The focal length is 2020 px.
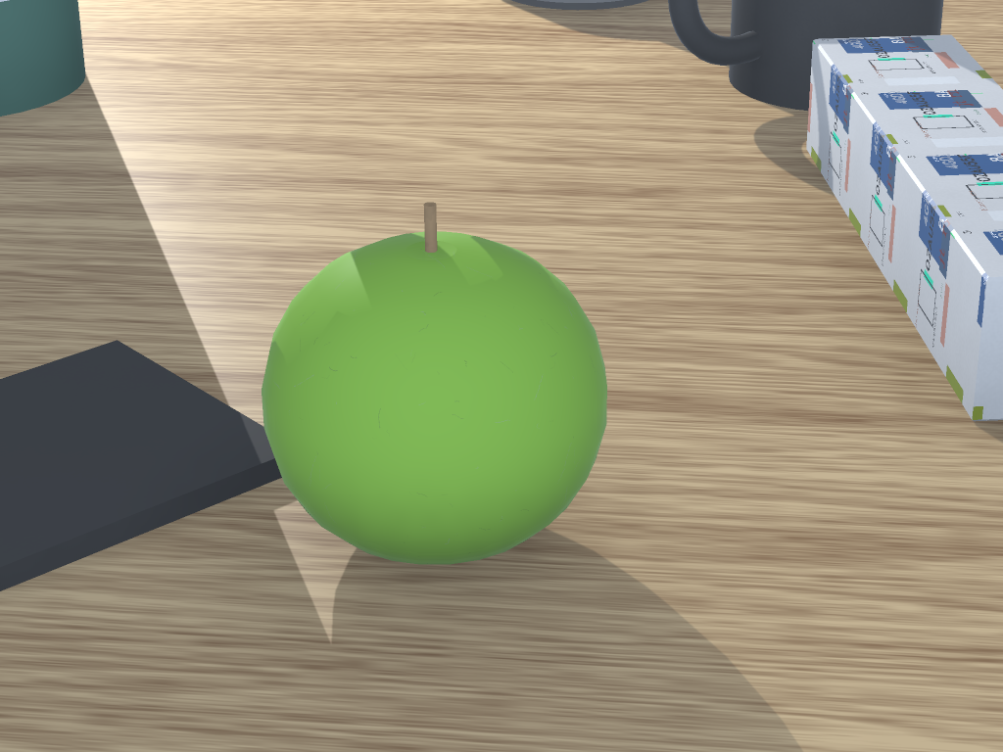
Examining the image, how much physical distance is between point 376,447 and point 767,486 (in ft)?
0.357

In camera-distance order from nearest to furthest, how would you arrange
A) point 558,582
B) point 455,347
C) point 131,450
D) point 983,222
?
point 455,347 < point 558,582 < point 131,450 < point 983,222

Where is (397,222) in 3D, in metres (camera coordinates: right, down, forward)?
(-0.032, -0.046, 0.610)

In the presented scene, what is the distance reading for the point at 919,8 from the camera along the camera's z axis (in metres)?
0.688

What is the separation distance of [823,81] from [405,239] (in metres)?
0.251

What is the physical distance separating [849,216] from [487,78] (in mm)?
180

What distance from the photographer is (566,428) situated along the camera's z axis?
406mm

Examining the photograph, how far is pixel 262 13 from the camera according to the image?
81.4 centimetres

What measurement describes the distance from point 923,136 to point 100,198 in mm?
253

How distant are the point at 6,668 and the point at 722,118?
1.214 ft

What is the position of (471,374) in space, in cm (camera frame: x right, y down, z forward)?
(-0.6, 0.0, 39.5)

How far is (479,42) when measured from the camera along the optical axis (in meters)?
0.775

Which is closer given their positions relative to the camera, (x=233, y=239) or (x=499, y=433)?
(x=499, y=433)

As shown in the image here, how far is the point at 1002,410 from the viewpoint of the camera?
488 mm

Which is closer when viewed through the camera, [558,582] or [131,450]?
[558,582]

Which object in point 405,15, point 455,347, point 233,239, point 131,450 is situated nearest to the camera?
point 455,347

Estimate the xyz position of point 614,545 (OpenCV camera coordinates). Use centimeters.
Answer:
(2.5, 3.7, 44.0)

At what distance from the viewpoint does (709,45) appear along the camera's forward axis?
0.686 metres

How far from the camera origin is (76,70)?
0.727m

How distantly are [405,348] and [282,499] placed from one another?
0.078m

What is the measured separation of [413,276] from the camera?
40.6 centimetres

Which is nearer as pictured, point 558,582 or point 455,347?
point 455,347

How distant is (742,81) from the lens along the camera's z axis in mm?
714
